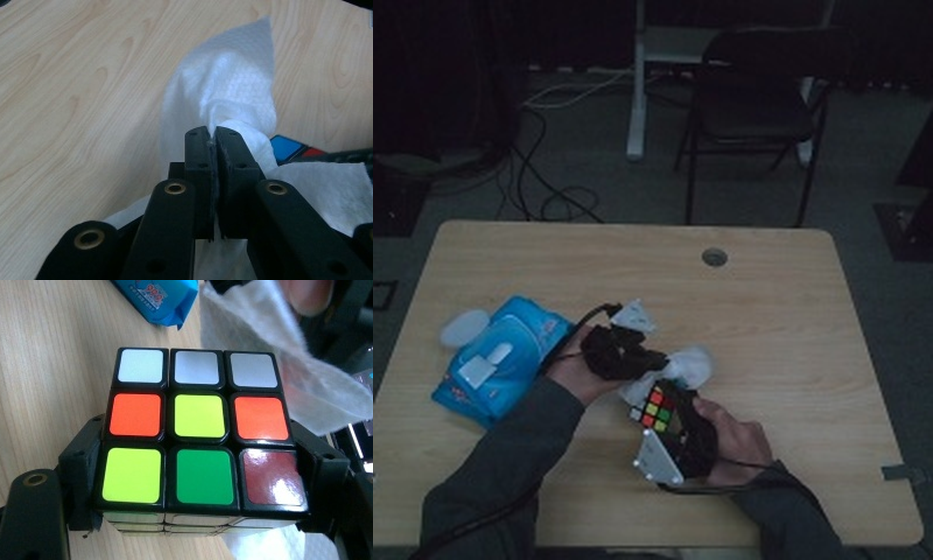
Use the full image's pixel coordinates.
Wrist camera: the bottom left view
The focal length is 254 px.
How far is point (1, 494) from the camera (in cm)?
11.1
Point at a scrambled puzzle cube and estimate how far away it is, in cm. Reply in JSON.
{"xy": [199, 416], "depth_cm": 8.2}
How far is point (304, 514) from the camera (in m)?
0.07
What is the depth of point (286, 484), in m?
0.07
